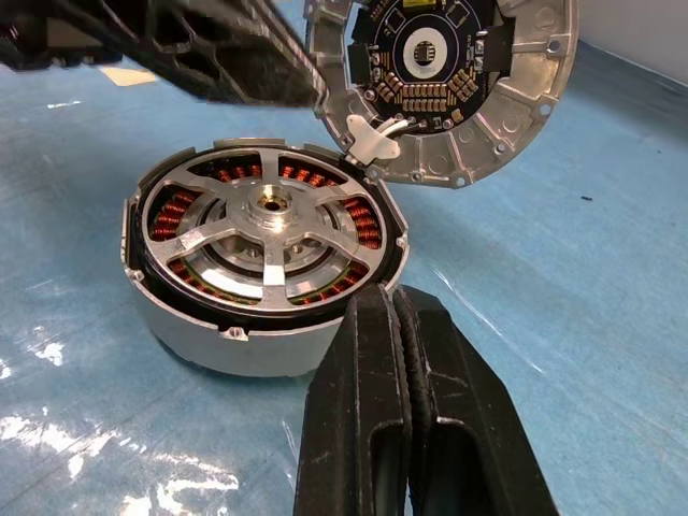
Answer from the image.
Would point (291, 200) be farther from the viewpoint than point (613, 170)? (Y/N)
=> N
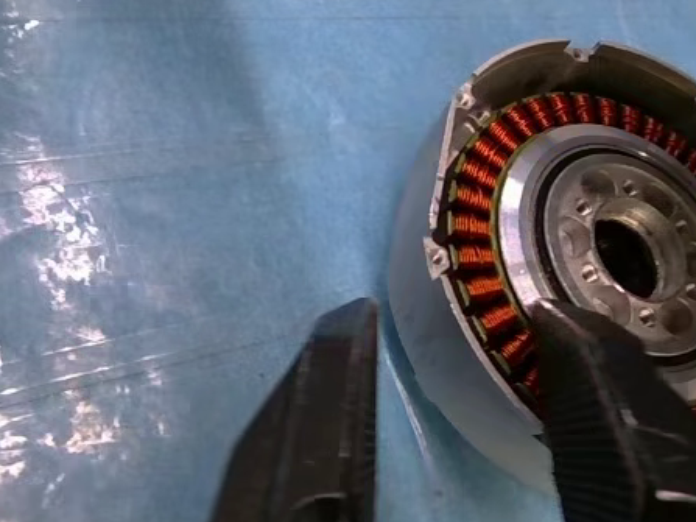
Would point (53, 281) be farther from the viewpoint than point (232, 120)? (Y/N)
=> N
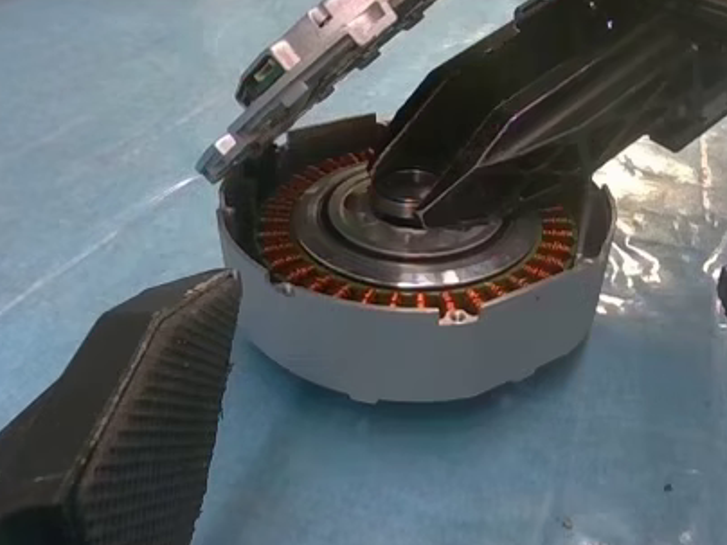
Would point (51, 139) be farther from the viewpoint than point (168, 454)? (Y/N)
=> Y
